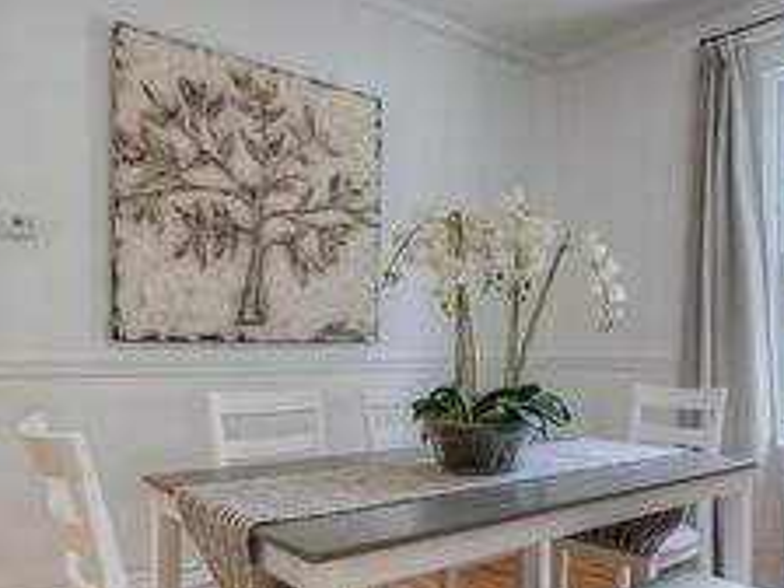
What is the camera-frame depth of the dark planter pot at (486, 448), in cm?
179.1
